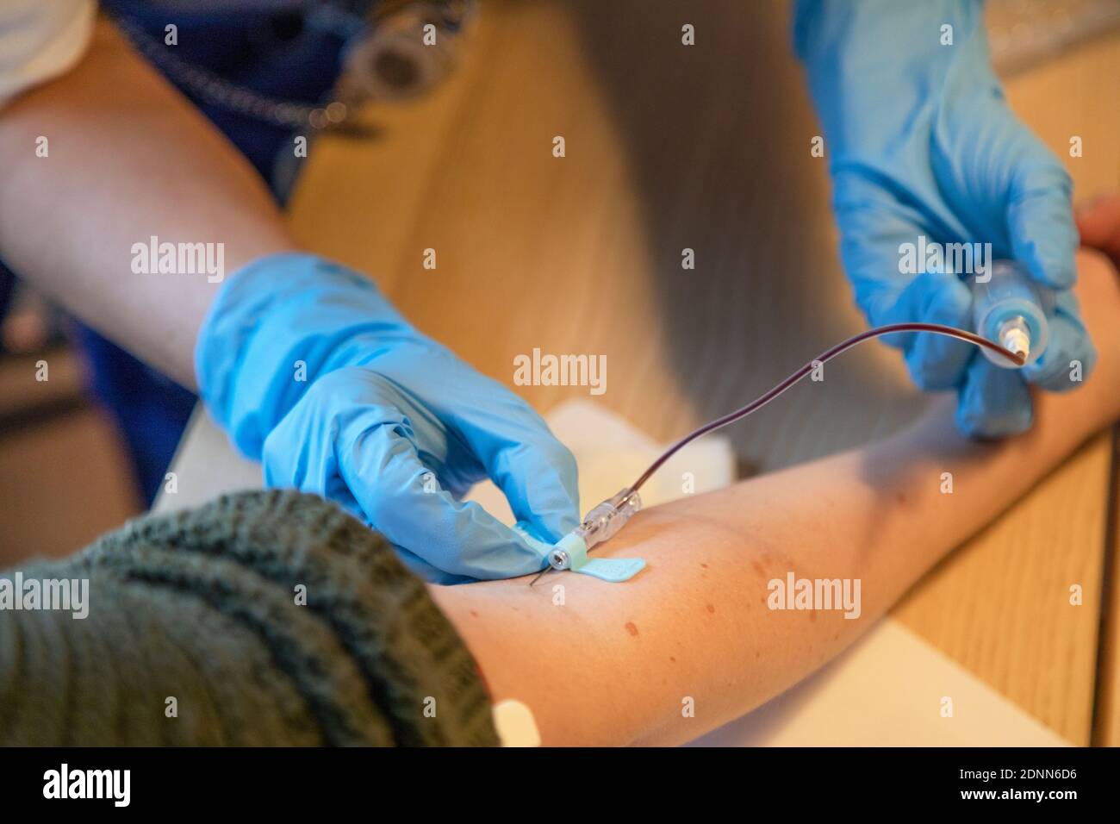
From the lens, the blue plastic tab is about 45.9 centimeters away.
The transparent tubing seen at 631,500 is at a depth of 48.4 centimeters.
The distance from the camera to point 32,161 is 56.1 centimeters.
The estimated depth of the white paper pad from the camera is 49.7 centimeters.
